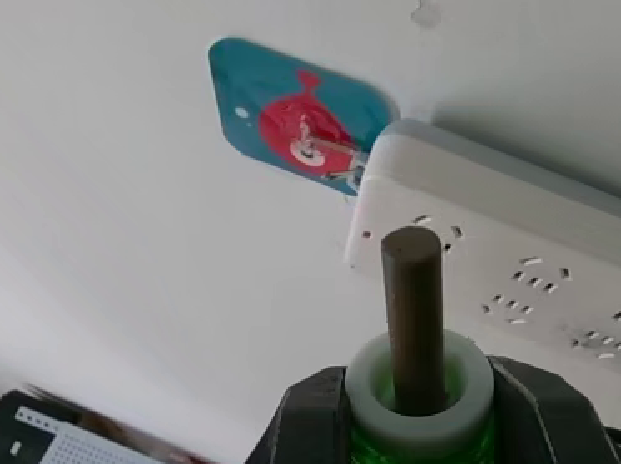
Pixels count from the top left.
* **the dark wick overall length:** 2.5 centimeters
